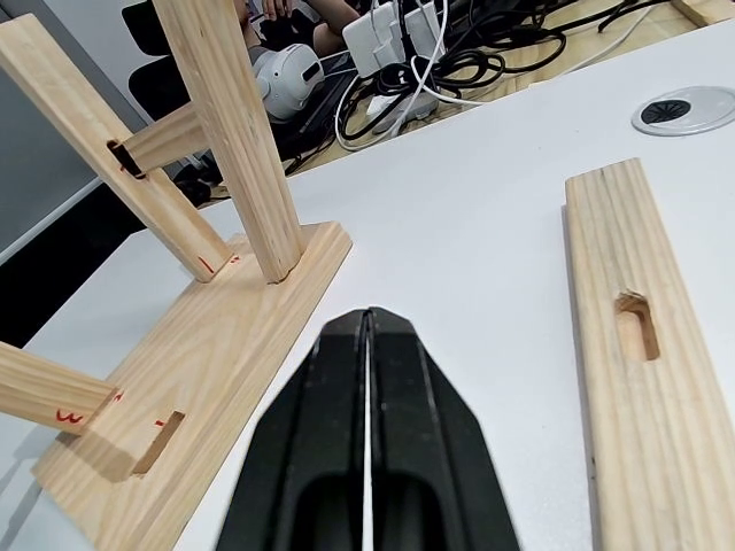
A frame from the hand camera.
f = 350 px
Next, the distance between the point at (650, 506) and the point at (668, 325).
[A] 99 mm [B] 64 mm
[B] 64 mm

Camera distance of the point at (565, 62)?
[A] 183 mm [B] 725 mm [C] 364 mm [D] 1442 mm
[C] 364 mm

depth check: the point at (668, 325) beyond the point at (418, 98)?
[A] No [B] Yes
[A] No

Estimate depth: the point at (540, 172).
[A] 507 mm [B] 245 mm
[B] 245 mm

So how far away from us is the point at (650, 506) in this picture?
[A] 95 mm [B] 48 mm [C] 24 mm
[A] 95 mm

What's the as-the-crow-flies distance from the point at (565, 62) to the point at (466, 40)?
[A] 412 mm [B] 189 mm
[B] 189 mm

